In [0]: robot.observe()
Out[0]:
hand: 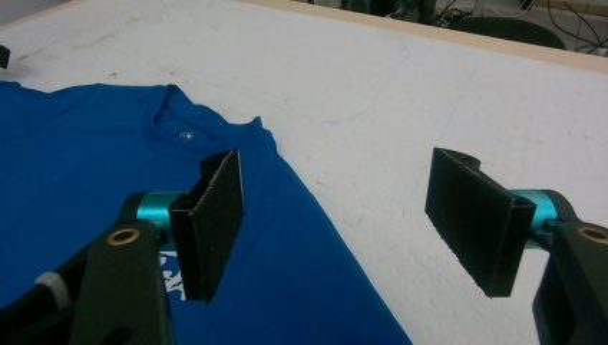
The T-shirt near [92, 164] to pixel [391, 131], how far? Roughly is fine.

Roughly 26 centimeters

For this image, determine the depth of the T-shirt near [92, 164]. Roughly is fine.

Roughly 26 centimeters

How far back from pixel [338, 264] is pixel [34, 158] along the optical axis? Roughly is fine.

Roughly 9 centimeters

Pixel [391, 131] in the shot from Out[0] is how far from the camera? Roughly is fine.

Roughly 27 centimeters

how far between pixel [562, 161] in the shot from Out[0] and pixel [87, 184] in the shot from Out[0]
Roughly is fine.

Roughly 37 centimeters

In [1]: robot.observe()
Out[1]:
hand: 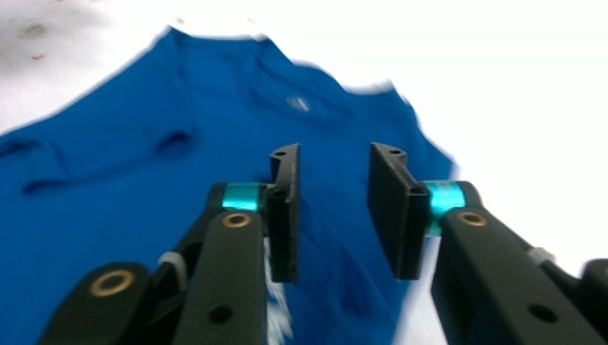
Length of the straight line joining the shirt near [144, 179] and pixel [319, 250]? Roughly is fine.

Roughly 12 centimeters

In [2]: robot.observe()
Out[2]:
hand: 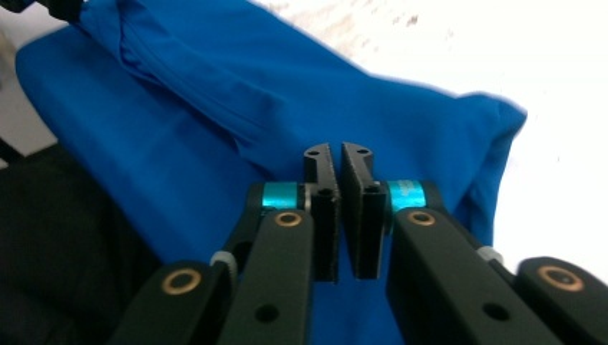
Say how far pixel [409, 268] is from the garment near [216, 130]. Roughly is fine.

Roughly 14 centimeters

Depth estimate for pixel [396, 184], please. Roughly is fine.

Roughly 9 centimeters

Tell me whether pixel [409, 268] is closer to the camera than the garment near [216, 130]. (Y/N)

Y

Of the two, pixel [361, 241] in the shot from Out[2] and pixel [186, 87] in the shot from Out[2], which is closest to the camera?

Pixel [361, 241] in the shot from Out[2]

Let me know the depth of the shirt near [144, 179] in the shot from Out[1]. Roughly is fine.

Roughly 20 centimeters

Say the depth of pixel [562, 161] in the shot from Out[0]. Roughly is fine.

Roughly 23 centimeters

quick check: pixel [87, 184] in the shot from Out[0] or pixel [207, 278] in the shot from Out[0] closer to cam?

Pixel [207, 278] in the shot from Out[0]

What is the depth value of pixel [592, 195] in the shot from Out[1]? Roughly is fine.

Roughly 18 centimeters

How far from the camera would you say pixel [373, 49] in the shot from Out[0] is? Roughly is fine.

Roughly 37 centimeters

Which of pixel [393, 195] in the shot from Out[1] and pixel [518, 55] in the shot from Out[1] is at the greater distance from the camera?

Pixel [518, 55] in the shot from Out[1]

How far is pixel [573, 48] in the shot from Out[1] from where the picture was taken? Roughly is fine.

Roughly 25 centimeters

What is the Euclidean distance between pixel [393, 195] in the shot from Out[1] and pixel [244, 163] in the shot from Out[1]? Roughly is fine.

Roughly 13 centimeters

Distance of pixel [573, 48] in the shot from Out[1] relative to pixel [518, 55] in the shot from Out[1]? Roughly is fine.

Roughly 4 centimeters

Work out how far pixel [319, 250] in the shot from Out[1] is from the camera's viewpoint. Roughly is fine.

Roughly 17 centimeters

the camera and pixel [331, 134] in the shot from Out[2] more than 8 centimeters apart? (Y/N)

Y

